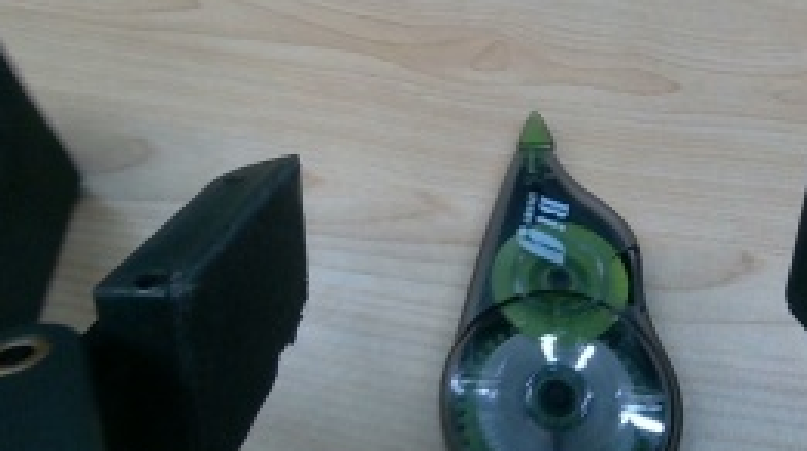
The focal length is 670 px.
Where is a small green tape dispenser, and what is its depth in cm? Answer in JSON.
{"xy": [561, 400], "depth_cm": 13.5}
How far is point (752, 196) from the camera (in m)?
0.182
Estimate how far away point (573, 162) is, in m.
0.189
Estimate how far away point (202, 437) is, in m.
0.069
